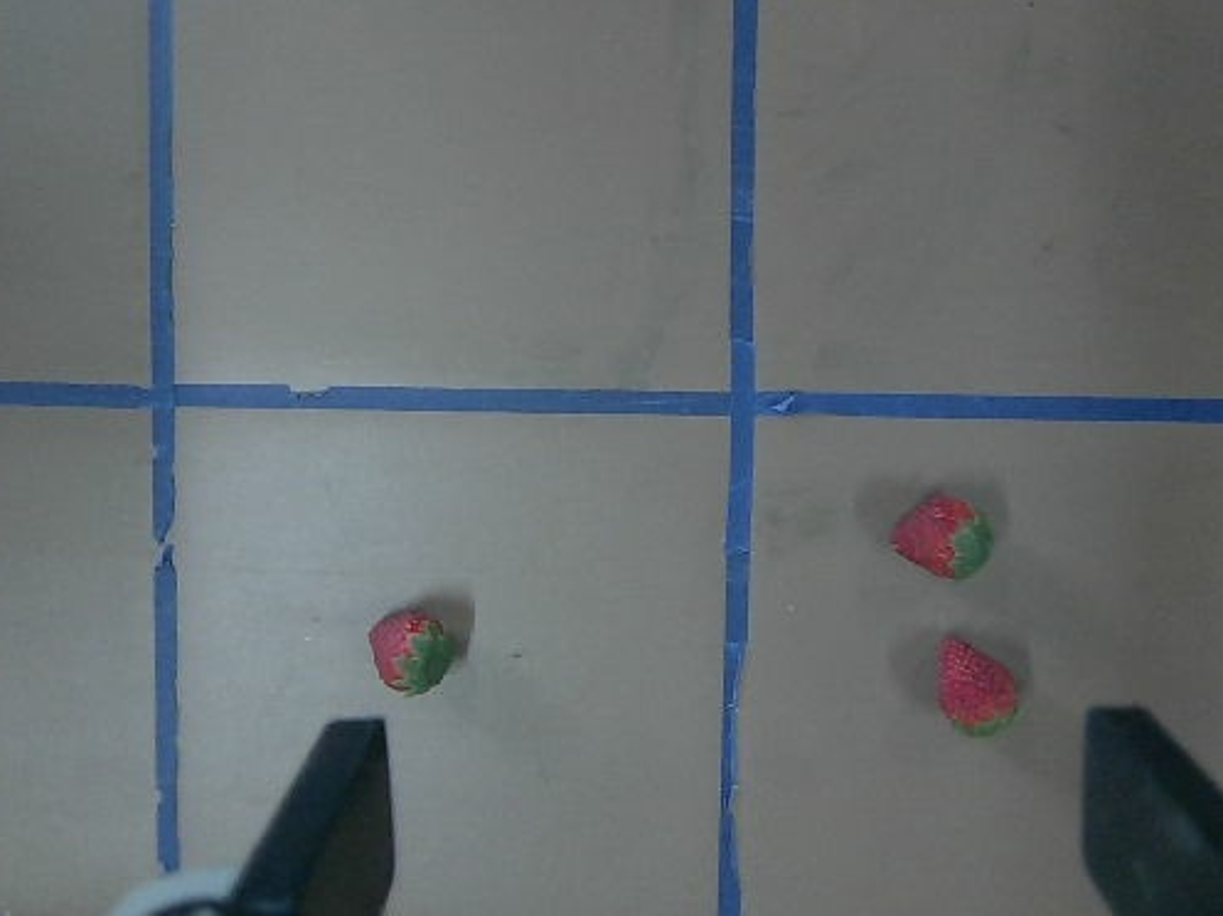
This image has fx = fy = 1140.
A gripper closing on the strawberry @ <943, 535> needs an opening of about 35 mm.
